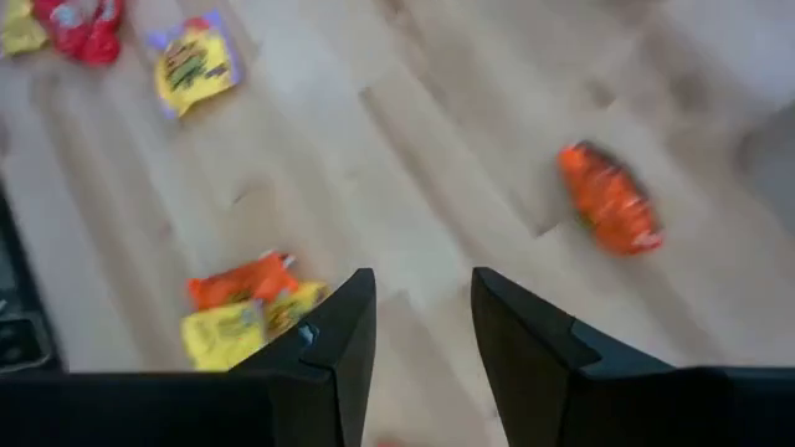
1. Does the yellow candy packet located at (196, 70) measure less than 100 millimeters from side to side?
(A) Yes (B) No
A
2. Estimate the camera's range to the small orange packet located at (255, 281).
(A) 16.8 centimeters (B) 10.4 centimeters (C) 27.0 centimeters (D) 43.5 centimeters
C
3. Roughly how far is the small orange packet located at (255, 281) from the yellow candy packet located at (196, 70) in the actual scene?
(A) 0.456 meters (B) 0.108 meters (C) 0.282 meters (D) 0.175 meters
D
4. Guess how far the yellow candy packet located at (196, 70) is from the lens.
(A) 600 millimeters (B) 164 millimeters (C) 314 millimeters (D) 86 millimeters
C
